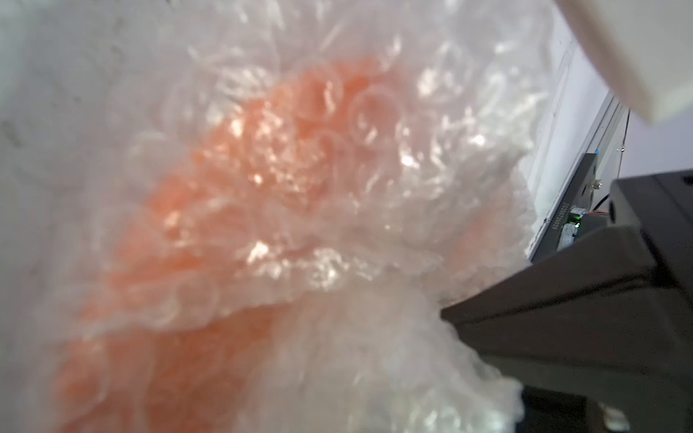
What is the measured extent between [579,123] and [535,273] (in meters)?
0.24

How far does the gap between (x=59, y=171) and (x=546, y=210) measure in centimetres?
30.9

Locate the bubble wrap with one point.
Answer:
[331,256]

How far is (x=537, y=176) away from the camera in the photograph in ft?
0.75

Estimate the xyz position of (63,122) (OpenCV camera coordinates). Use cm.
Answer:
(-5.3, -1.6, 5.9)

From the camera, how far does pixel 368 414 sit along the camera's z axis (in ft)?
0.27

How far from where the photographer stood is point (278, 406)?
7.8cm

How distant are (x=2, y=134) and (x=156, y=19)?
33 mm

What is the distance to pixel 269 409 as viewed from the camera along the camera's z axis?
0.08 metres

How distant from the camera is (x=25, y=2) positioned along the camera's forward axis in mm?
49

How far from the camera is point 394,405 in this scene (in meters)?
0.09

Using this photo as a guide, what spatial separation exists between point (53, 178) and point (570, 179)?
14.42 inches

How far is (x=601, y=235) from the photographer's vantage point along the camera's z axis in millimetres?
100

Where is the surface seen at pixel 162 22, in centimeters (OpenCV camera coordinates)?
(-3.7, -3.6, 6.4)

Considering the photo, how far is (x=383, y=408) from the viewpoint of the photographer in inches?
3.34
